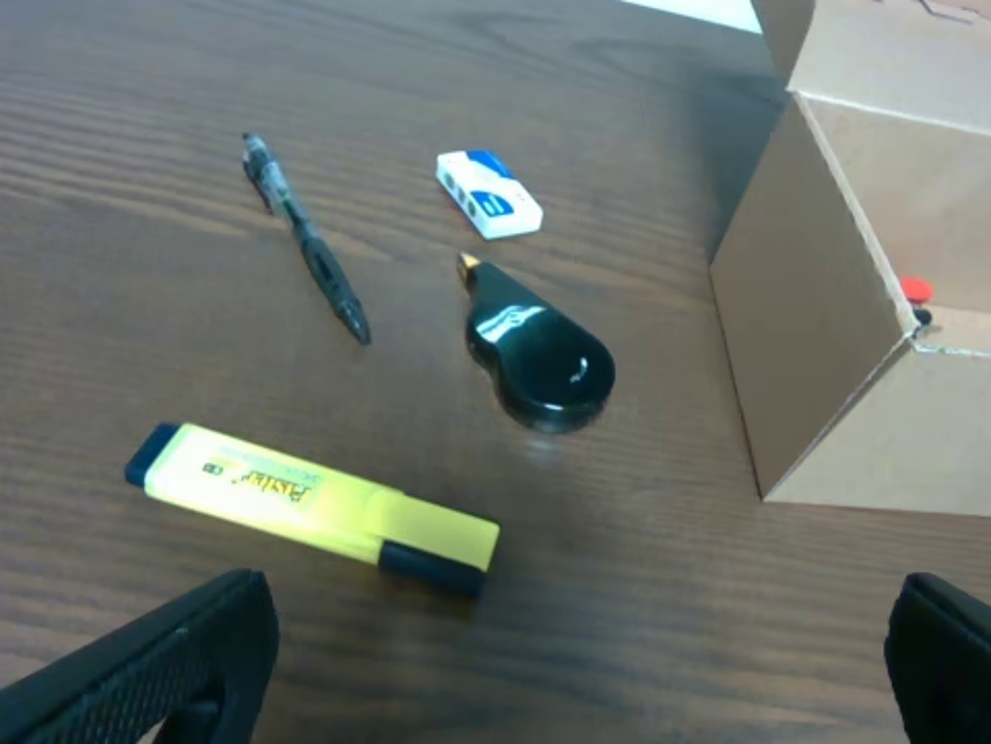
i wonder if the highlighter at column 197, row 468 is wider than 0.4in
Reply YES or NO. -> YES
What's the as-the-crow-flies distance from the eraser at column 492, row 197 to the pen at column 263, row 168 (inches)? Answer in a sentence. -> The distance is about 4.2in.
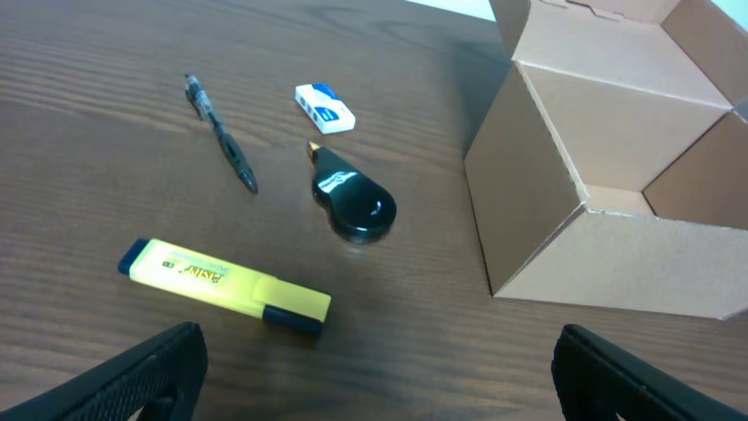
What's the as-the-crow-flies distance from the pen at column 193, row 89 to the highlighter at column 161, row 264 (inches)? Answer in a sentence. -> The distance is about 6.6in.
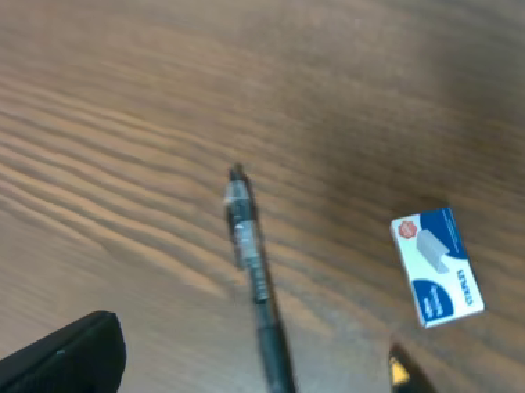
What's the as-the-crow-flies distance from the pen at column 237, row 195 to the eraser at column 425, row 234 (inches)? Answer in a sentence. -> The distance is about 4.0in.
